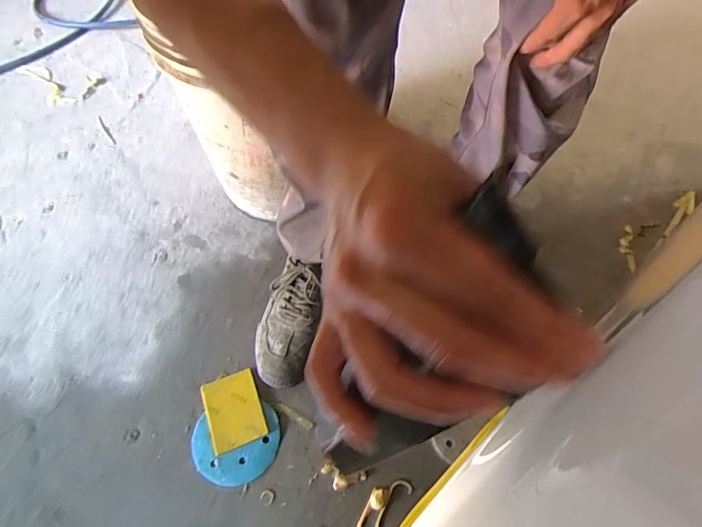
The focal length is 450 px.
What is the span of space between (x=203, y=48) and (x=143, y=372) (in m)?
0.54

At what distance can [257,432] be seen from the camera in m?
0.62

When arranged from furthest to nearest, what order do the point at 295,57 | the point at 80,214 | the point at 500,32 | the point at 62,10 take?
1. the point at 62,10
2. the point at 80,214
3. the point at 500,32
4. the point at 295,57

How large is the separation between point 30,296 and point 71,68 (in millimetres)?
597

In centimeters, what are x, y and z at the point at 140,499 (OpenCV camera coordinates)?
(-26.9, 30.2, 57.4)

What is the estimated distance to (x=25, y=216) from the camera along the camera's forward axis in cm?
78.5

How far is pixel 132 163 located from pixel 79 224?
0.526 feet

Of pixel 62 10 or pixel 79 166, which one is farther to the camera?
pixel 62 10

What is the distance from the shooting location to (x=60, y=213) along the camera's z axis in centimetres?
79.6

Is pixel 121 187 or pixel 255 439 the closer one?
pixel 255 439

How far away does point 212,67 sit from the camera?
0.25 m

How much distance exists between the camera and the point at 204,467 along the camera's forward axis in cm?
59.4

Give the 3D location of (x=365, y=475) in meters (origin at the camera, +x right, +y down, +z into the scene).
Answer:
(0.020, 0.280, 0.594)

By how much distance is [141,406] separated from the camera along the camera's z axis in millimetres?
632

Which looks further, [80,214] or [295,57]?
[80,214]

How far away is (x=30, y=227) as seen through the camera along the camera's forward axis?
2.542ft

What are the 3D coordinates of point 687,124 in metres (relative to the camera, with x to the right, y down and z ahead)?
(0.685, -0.284, 0.916)

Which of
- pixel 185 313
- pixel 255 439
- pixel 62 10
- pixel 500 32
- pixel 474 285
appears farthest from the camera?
pixel 62 10

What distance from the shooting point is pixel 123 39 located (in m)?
1.06

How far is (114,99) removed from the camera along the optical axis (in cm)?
96.2

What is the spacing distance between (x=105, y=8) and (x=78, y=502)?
1.14 m

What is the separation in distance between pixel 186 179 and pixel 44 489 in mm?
534

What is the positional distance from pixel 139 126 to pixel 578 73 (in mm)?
825
